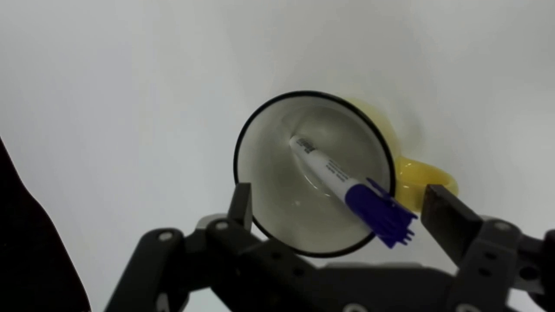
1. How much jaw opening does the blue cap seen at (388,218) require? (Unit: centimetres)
1.8 cm
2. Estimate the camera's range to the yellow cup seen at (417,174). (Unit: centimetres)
20.9 cm
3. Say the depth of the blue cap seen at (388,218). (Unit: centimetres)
15.2 cm
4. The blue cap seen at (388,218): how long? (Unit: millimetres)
39 mm
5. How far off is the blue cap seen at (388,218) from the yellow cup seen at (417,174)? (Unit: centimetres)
7.2 cm
